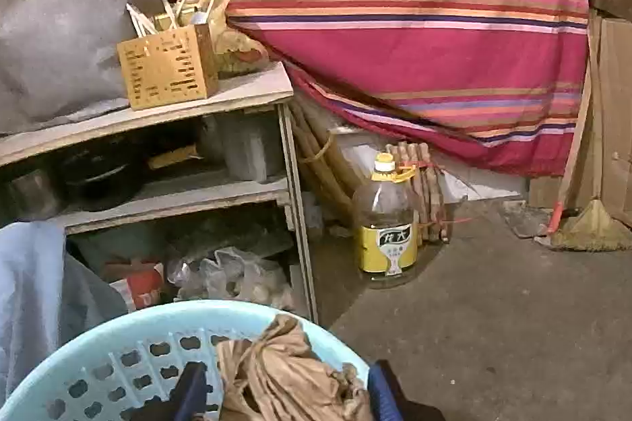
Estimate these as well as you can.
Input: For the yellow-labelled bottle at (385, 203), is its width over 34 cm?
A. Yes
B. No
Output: B
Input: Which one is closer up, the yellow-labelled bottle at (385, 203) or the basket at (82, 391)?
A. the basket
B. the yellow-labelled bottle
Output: A
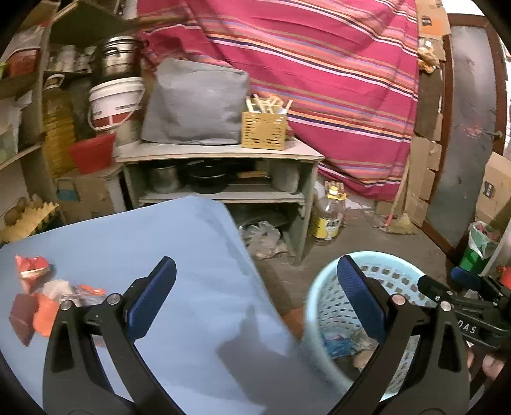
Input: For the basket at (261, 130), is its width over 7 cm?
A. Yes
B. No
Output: A
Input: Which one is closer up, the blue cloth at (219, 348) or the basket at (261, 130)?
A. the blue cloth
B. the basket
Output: A
